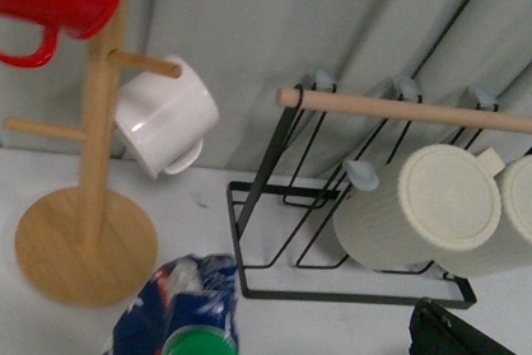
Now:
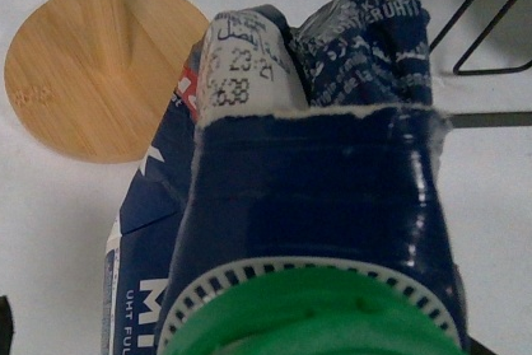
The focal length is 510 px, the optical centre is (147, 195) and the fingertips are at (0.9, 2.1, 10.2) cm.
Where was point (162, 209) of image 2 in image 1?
[138, 328]
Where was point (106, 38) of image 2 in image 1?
[89, 228]
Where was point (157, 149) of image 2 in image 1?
[141, 299]
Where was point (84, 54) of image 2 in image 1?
[68, 233]
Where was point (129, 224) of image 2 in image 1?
[119, 336]
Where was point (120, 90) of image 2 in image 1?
[91, 259]
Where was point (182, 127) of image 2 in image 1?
[152, 293]
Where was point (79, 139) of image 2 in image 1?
[63, 288]
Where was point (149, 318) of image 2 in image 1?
out of view
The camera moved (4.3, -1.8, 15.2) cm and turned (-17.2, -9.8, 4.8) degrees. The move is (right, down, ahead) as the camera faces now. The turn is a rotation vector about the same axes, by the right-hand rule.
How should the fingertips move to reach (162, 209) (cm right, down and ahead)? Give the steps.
Match in image 1: (138, 328)
Lens distortion: small
Corrected for the turn = (138, 328) rotated by (17.2, 9.8, -4.8) degrees = (230, 169)
Parallax in x = 230 − 162 = 68 px
Pixels from centre = 230 − 147 = 83 px
Depth = (focal length × move right − pixels from centre × move ahead) / parallax = (510 × 4.3 − 83 × 15.2) / 68 = (2193 − 1261.6) / 68 = 931.4 / 68 = 13.7 cm
Right of the camera = (x − centre x) × depth / focal length = (162 − 147) × 13.7 / 510 = 0.4 cm
Down from the camera = (y − centre y) × depth / focal length = (209 − 195) × 13.7 / 510 = 0.4 cm
From the fingertips = (right, down, depth) − fingertips = (0.4, 0.4, 13.7) − (0.9, 2.1, 10.2) = (-0.5, -1.7, 3.5) cm
Between the fingers? no
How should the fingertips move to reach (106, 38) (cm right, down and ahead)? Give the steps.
Match in image 1: (89, 228)
Lens distortion: small
Corrected for the turn = (89, 228) rotated by (17.2, 9.8, -4.8) degrees = (173, 74)
Parallax in x = 173 − 106 = 67 px
Pixels from centre = 173 − 147 = 26 px
Depth = (focal length × move right − pixels from centre × move ahead) / parallax = (510 × 4.3 − 26 × 15.2) / 67 = (2193 − 395.2) / 67 = 1797.8 / 67 = 26.8 cm
Right of the camera = (x − centre x) × depth / focal length = (106 − 147) × 26.8 / 510 = -2.2 cm
Down from the camera = (y − centre y) × depth / focal length = (38 − 195) × 26.8 / 510 = -8.3 cm
From the fingertips = (right, down, depth) − fingertips = (-2.2, -8.3, 26.8) − (0.9, 2.1, 10.2) = (-3.1, -10.4, 16.6) cm
Between the fingers? no
